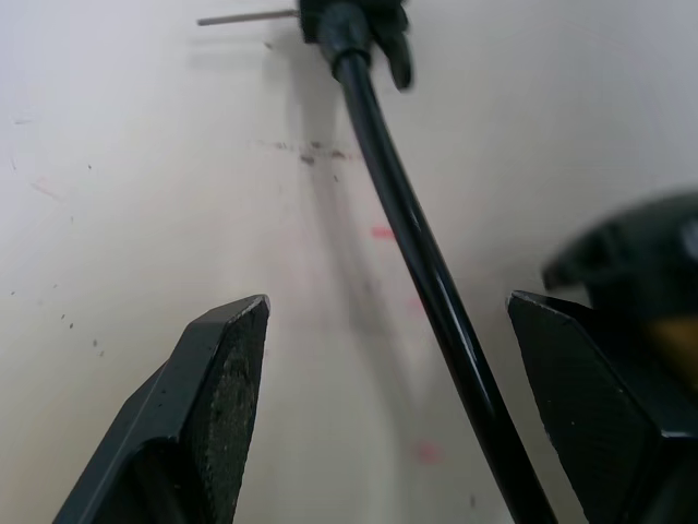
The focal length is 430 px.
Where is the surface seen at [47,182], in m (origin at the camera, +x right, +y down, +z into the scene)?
(-0.090, -0.024, 0.126)

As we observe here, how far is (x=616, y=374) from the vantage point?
63 millimetres

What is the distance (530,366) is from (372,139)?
0.060 meters

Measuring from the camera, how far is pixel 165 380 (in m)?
0.065

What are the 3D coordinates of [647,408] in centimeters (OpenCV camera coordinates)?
(4.1, 2.0, 5.7)

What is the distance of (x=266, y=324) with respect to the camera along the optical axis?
10.3 centimetres

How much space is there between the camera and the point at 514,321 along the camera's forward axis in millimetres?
98

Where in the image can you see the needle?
(245, 16)

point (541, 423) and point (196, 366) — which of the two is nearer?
point (196, 366)

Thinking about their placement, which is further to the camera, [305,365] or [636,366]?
[305,365]

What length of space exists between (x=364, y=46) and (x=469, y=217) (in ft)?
0.159

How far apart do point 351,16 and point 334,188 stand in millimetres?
42

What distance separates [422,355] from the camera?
3.95 inches

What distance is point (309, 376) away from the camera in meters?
0.102

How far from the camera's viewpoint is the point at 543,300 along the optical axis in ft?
0.289

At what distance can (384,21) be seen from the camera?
10.8 centimetres

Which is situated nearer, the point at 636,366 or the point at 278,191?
the point at 636,366

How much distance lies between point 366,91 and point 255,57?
0.148 ft
